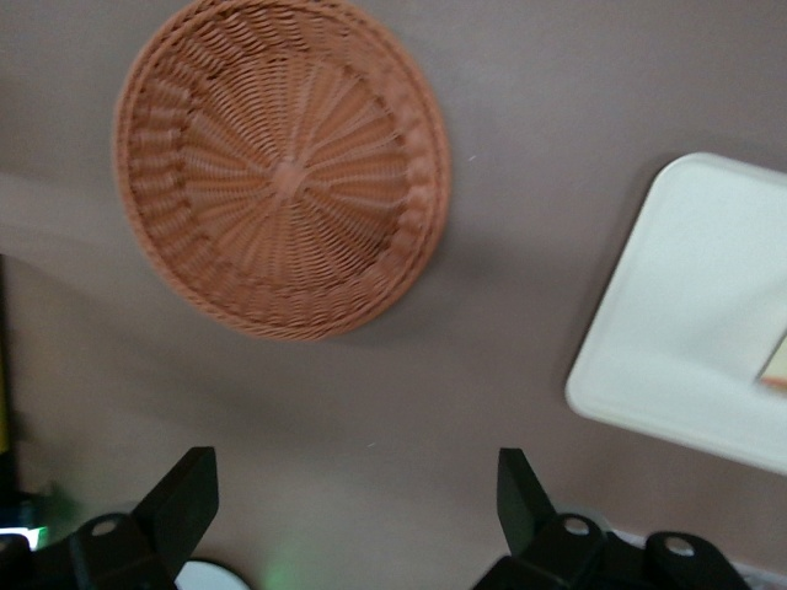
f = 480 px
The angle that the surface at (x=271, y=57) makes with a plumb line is 89°.
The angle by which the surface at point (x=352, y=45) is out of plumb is 33°.
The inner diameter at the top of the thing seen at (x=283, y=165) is 273 mm.
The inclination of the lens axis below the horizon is 71°.
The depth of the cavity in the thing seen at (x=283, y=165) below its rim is 45 mm.
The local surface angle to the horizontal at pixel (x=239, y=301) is 60°.
